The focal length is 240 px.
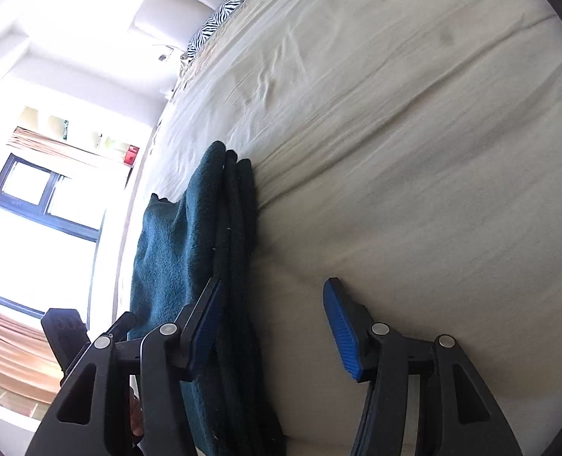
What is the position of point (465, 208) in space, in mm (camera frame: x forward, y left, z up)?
(79, -80, 8)

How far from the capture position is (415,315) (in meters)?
0.085

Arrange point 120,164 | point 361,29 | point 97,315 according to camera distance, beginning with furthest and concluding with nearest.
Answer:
point 120,164 → point 97,315 → point 361,29

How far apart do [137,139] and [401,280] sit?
8.566 ft

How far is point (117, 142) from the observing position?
211.2 cm

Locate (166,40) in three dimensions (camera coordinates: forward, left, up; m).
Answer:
(1.312, 0.935, 1.545)

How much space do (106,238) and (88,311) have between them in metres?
0.884

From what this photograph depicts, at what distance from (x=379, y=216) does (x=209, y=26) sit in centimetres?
181.2

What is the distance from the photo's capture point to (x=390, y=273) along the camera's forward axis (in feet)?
0.326

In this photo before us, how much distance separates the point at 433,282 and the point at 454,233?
0.89 inches

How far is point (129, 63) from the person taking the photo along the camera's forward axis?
59.86 inches

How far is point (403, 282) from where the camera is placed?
9.4cm

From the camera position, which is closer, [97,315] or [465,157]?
[465,157]

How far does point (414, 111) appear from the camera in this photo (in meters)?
0.103

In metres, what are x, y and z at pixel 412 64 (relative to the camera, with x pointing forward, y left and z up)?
(0.107, -0.085, 0.103)

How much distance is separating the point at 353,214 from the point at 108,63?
2.700 meters

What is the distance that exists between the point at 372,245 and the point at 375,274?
15mm

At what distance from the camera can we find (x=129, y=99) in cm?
177.0

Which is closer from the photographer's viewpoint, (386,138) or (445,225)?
(445,225)

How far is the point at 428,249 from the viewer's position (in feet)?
0.291

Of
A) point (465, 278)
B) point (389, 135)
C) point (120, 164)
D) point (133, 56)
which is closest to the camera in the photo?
point (465, 278)

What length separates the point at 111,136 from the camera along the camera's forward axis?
1.873 metres

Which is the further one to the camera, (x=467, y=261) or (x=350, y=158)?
(x=350, y=158)
